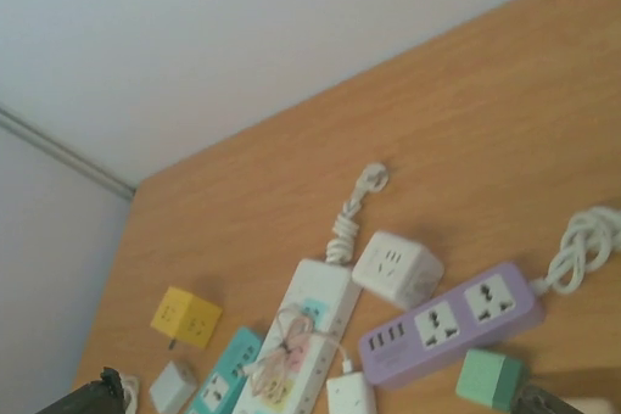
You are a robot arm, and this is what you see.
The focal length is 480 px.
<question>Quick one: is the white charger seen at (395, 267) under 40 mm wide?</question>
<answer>No</answer>
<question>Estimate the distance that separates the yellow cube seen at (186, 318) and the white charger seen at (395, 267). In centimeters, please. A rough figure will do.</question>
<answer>30 cm</answer>
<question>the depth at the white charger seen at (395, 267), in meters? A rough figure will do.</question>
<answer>0.43 m</answer>
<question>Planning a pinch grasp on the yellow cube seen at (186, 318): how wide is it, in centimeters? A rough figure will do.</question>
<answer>8 cm</answer>
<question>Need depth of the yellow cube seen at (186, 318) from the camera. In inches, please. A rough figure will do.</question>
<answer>24 in</answer>
